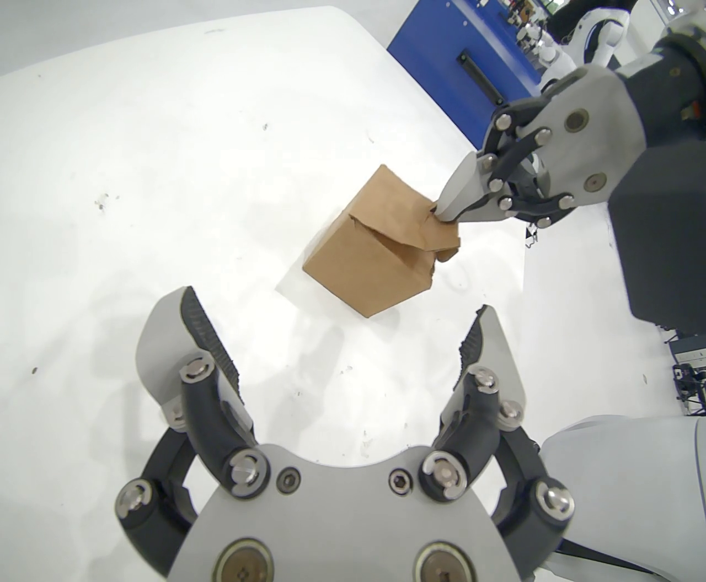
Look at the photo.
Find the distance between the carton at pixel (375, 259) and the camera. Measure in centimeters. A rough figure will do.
20 cm

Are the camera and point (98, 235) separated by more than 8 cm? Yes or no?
yes

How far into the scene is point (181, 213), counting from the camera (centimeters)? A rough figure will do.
20 cm

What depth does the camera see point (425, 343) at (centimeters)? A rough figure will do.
29 cm

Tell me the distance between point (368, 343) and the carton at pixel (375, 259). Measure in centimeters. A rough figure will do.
9 cm

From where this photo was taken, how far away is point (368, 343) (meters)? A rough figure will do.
0.25 m

